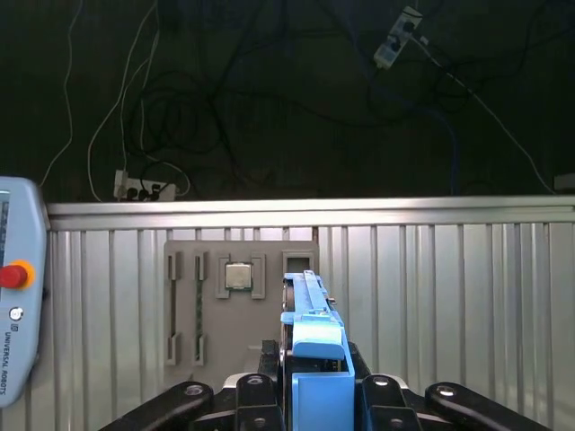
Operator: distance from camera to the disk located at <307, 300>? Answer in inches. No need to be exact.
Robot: Approximately 7 inches.
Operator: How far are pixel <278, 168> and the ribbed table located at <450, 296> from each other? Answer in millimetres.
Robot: My estimate is 925 millimetres.
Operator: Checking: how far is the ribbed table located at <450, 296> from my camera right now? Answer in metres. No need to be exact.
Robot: Around 0.49 metres.
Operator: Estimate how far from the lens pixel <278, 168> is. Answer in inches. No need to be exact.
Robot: Its depth is about 52 inches.
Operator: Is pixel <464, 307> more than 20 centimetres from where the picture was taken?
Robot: yes
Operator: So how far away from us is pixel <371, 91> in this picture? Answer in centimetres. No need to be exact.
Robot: Pixel <371, 91> sits about 132 centimetres away.
